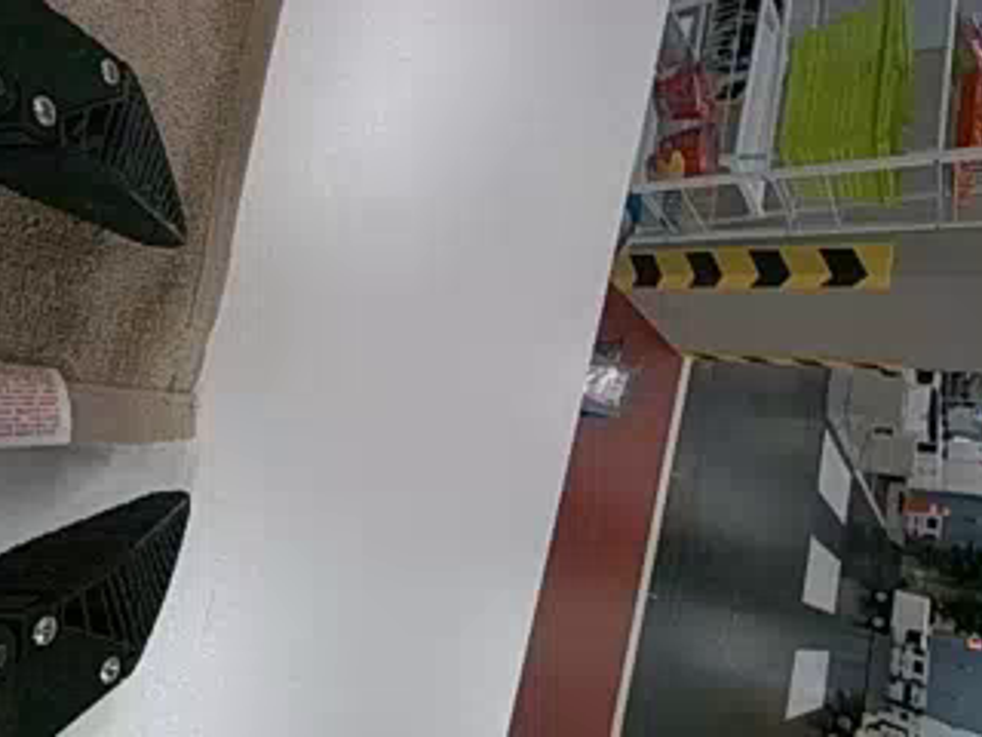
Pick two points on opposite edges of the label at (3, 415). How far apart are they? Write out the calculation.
True size: about 2.0 cm
Endpoints: (3, 363), (3, 446)
Size in pixels = 446 - 363 = 83 px
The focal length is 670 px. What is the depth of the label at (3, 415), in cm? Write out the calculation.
Distance from the camera = focal length * true size / size in pixels = 670 * 2.0 / 83 = 16.1 cm
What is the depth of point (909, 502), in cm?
1137.3
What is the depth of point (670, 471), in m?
2.918
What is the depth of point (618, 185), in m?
0.439
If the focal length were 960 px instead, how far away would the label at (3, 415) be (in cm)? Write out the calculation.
Distance from the camera = focal length * true size / size in pixels = 960 * 2.0 / 83 = 23.1 cm
